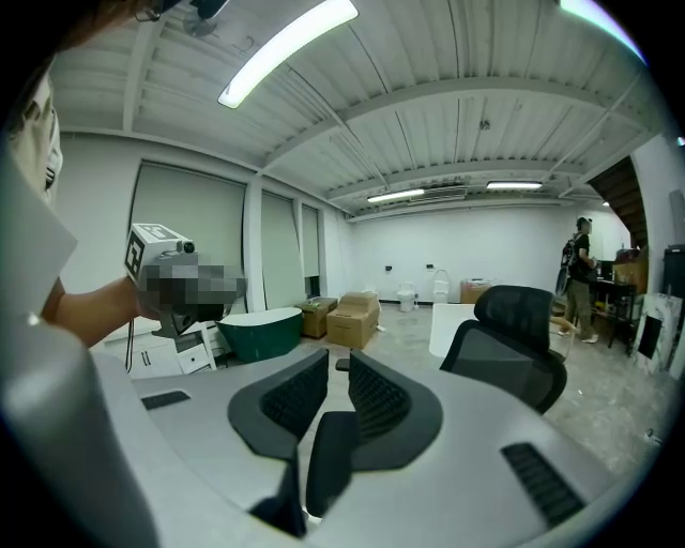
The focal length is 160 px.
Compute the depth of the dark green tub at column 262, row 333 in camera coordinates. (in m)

about 1.64 metres

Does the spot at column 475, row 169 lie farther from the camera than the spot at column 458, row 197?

no

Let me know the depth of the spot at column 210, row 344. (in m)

about 1.60 metres

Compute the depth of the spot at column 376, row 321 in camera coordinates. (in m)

about 2.68 metres

